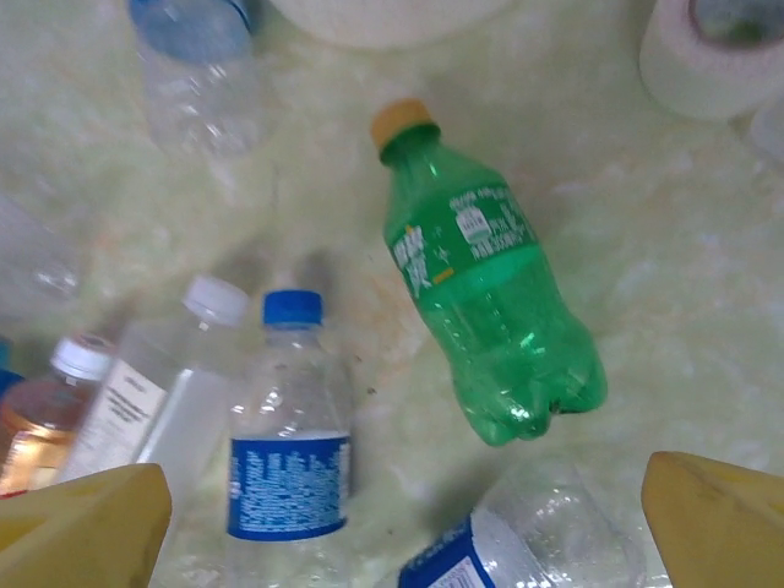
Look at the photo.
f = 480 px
(1) In gripper-forward terms, how far away is the green bottle from the tips? If it isn't there, say 'unknown'.
Solution: approximately 9.9 centimetres
